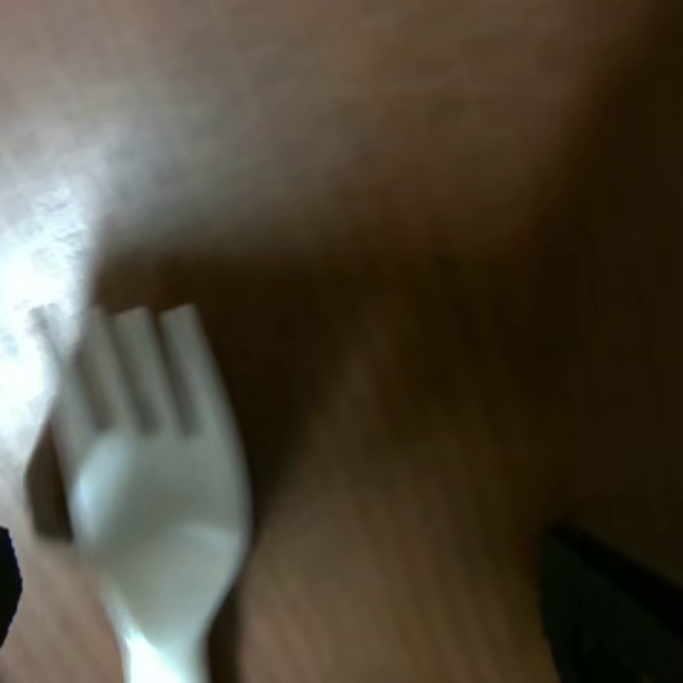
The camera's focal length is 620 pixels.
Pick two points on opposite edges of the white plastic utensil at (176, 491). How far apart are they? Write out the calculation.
Physical size ≈ 2.8 cm
Opposite edges: (72, 511), (245, 478)
Size in pixels = √((245 − 72)² + (511 − 478)²) = 176 px
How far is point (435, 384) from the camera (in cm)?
8.5
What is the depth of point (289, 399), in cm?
8.8
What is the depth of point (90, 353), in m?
0.086
